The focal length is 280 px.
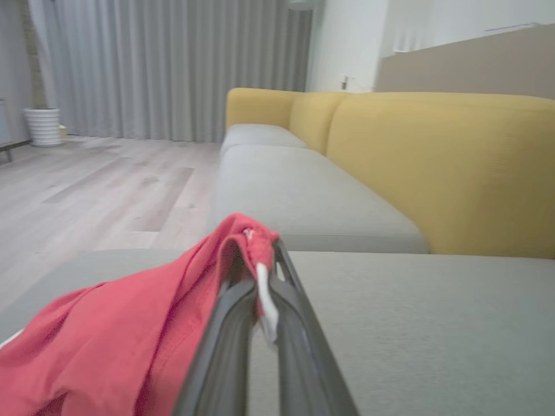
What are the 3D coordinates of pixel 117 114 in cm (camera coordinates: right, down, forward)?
(-201.5, -118.5, 344.9)

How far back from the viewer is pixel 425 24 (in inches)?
68.43

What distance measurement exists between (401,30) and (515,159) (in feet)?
4.90

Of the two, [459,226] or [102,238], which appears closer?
[459,226]

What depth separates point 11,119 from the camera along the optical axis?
2.50 m

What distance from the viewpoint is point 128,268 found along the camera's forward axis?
41.4 centimetres

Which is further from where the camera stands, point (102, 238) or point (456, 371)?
point (102, 238)

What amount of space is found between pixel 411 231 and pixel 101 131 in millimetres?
3915

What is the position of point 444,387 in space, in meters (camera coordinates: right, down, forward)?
(0.161, 0.173, 0.267)

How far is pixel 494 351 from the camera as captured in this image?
12.35 inches

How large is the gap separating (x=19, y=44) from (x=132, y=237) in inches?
113.36

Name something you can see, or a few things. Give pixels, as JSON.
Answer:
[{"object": "small white tag", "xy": [266, 301]}]

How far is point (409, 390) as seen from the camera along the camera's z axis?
262mm

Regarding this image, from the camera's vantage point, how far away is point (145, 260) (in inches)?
17.46

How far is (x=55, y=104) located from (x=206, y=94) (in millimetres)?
1818

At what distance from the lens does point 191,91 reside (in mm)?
3492

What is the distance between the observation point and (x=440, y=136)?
782mm
